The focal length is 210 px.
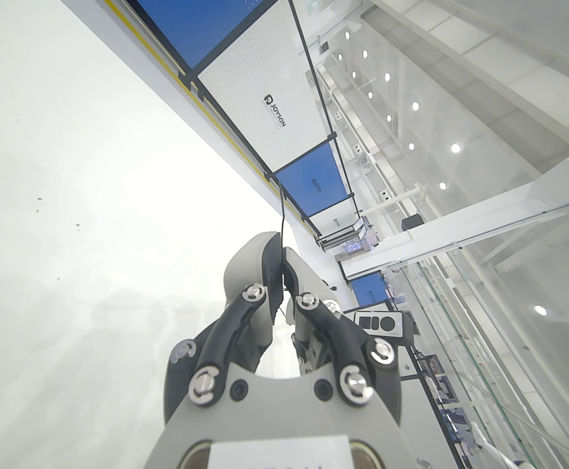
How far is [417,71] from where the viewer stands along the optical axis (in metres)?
3.225

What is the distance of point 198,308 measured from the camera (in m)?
0.262

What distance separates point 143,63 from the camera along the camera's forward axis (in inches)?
52.25

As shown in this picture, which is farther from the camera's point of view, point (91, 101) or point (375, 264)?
point (375, 264)

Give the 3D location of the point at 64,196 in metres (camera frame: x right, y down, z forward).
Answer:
(-0.187, -0.042, 0.174)

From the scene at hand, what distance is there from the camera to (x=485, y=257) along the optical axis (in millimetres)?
3286

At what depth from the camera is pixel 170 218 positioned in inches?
10.88

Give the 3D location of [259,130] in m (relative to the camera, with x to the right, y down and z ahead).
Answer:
(-0.186, -1.187, 2.129)

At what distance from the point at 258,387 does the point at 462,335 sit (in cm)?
550.4

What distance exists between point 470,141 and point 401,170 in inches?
60.75

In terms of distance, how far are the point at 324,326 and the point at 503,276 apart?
187.26 inches

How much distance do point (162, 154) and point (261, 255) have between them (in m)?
0.298

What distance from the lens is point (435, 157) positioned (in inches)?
139.10

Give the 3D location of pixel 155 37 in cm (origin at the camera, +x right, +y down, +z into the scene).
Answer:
(-91.7, -155.2, 146.4)

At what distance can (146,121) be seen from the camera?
11.95 inches

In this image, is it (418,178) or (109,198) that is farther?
(418,178)

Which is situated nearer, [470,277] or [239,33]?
[239,33]

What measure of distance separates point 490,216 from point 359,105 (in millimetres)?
3747

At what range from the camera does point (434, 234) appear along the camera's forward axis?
2918mm

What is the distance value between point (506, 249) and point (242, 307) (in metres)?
4.469

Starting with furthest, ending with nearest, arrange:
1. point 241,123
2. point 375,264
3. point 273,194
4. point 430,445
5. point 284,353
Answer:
point 375,264
point 273,194
point 241,123
point 430,445
point 284,353

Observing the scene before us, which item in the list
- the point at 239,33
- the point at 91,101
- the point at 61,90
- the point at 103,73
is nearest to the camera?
the point at 61,90

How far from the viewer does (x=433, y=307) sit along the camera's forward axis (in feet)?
13.589
